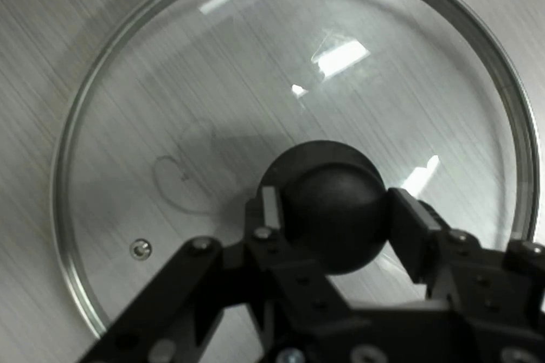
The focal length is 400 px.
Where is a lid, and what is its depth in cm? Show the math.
Position in the image: (255, 64)
Opposite edges: (53, 173), (516, 74)
Span in the image = sqrt((516 - 53)**2 + (173 - 74)**2) = 473 px
Actual span ~ 25.1 cm
Depth = focal length * actual span / span in the image = 400 * 25.1 / 473 = 21.2 cm
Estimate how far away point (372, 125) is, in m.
0.224
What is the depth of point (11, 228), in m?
0.214
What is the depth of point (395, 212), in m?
0.159
